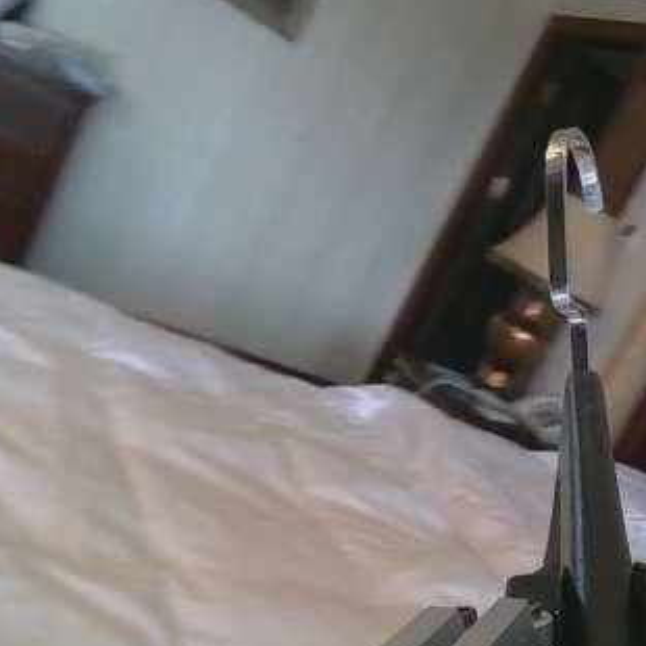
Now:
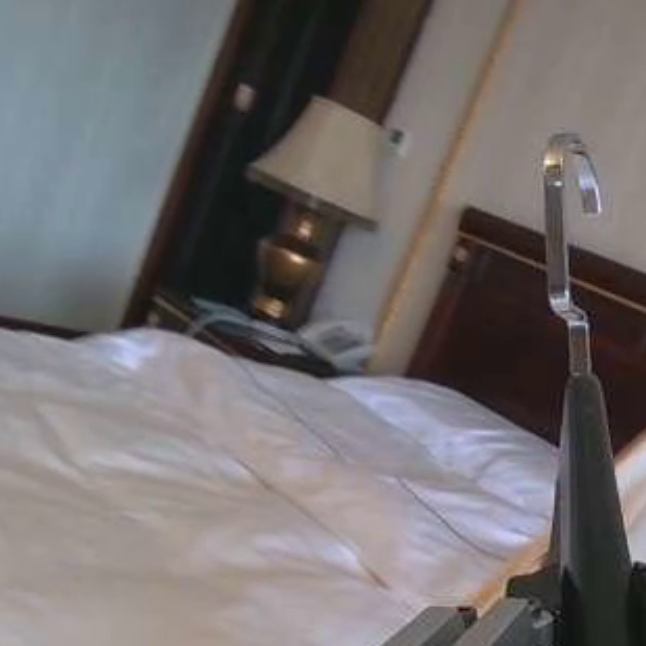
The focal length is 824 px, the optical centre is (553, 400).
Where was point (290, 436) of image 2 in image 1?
[487, 497]
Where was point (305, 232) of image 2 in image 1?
[533, 312]
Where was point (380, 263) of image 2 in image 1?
[598, 348]
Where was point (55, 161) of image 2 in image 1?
[335, 233]
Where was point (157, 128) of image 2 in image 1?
[421, 210]
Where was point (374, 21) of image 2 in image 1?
[622, 126]
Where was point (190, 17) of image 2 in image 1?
[463, 117]
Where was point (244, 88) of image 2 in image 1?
[501, 180]
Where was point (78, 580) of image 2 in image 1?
[286, 591]
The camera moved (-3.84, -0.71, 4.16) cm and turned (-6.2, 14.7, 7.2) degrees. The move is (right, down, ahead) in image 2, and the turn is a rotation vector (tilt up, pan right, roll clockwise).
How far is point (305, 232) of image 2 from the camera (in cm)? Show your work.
Match in image 1: (533, 312)
Lens distortion: small
With the camera's turn undone = (533, 312) rotated by (6.2, -14.7, -7.2) degrees = (296, 232)
Parallax in x = 296 - 305 = -9 px, too small to triangulate
Estimated depth ~ 266.6 cm
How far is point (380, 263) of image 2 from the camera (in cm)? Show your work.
Match in image 1: (598, 348)
Lens distortion: small
With the camera's turn undone = (598, 348) rotated by (6.2, -14.7, -7.2) degrees = (371, 263)
Parallax in x = 371 - 380 = -9 px, too small to triangulate
Estimated depth ~ 279.2 cm
